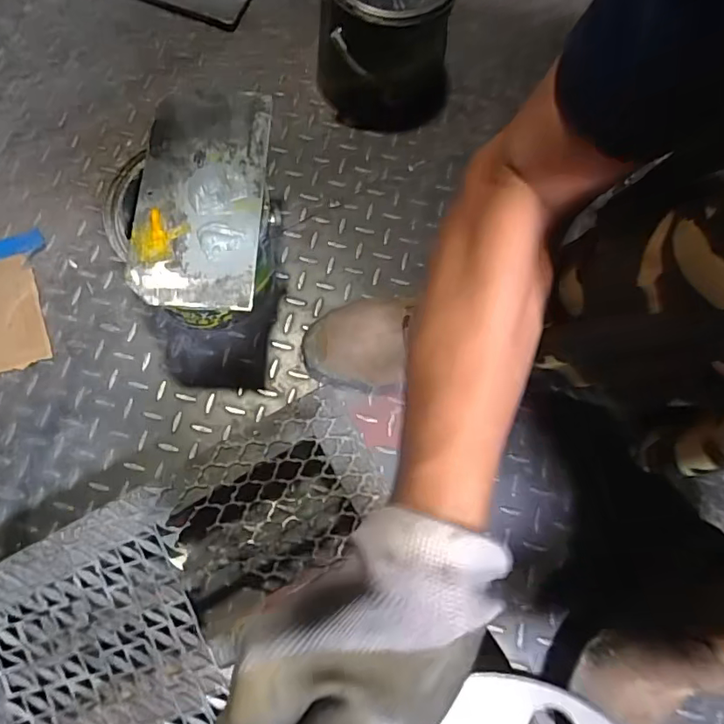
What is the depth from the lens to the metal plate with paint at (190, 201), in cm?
51.1
